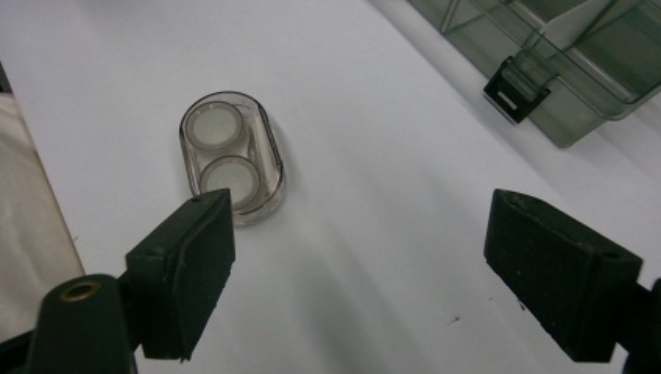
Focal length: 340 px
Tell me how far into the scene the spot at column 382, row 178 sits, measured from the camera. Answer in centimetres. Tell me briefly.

Close to 16.7cm.

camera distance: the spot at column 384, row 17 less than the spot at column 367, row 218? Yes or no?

No

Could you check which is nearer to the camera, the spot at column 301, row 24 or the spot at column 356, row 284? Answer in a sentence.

The spot at column 356, row 284 is in front.

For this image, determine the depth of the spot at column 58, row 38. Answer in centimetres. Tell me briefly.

Somewhere near 19.5cm.

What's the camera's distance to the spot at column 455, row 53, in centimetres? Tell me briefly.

Maybe 20.1cm.

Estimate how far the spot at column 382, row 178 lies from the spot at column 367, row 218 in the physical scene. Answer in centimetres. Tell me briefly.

Around 2.3cm.

